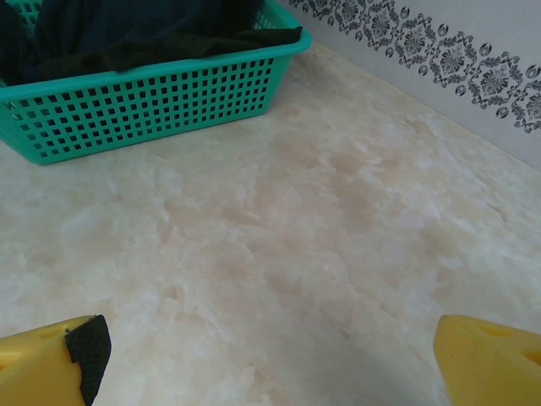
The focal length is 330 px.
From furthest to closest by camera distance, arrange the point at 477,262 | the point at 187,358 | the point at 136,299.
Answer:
the point at 477,262 → the point at 136,299 → the point at 187,358

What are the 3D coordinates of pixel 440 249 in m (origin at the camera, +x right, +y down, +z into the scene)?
(0.170, 0.043, 0.330)

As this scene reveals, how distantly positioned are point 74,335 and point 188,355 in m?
0.187

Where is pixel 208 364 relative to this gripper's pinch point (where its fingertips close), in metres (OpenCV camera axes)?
(-0.047, 0.082, 0.151)

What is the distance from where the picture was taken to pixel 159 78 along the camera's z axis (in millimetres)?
311

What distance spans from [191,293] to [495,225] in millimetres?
324

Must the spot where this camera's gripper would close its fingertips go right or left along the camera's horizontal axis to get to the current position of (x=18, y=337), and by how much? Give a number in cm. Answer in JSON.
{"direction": "left", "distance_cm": 6.0}

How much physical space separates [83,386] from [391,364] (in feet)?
0.780

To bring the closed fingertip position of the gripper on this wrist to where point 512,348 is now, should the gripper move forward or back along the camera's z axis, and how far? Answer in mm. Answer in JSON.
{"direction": "back", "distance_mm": 23}

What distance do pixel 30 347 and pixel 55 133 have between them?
309 millimetres

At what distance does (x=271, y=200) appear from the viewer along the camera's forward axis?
13.76 inches

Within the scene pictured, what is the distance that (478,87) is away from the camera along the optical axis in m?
0.430

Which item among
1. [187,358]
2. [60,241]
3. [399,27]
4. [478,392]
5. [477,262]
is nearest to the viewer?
[478,392]

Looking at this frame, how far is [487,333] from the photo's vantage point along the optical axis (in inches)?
3.03

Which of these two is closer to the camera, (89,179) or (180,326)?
(180,326)

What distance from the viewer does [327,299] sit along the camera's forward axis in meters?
0.286

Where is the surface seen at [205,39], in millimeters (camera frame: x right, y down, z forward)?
(-61, -157, 310)

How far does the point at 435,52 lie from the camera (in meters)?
0.450

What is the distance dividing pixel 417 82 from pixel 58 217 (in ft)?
1.614

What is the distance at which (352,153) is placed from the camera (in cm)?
40.9

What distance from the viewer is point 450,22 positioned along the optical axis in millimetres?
420

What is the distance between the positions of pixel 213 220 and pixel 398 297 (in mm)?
185

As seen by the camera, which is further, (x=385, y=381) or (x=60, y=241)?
(x=60, y=241)

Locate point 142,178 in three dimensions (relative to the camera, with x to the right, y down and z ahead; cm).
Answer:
(-13.6, -3.0, 35.3)

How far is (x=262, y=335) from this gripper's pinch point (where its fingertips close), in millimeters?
181

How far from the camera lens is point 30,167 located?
34.8 centimetres

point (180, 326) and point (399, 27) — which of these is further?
point (399, 27)
